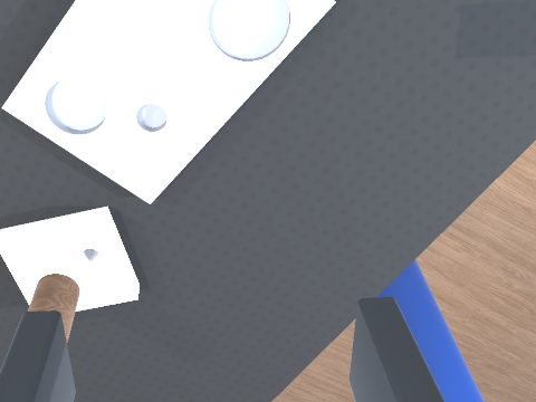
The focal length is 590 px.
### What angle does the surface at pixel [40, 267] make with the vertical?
Approx. 90°

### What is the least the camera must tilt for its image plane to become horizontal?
Approx. 34°

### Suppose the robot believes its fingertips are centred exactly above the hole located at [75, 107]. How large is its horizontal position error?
Approx. 8.1 cm

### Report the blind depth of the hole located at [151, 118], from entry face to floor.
Approx. 0.5 cm

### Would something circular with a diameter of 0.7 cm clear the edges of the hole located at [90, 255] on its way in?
Yep

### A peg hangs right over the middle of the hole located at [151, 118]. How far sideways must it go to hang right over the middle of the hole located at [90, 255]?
Approx. 9.4 cm

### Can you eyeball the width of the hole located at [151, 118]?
Approx. 1.6 cm

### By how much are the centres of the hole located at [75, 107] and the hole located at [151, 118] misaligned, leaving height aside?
Approx. 3.9 cm

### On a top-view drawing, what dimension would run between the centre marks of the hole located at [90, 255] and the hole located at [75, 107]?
Approx. 9.1 cm

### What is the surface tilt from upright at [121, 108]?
Approx. 90°

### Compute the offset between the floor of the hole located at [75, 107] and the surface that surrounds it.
Approx. 0.6 cm

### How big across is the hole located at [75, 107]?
Approx. 3.1 cm

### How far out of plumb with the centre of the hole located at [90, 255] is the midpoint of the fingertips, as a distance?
Approx. 15.4 cm

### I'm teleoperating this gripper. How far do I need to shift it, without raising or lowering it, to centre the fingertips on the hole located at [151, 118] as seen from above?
Approx. 6.0 cm

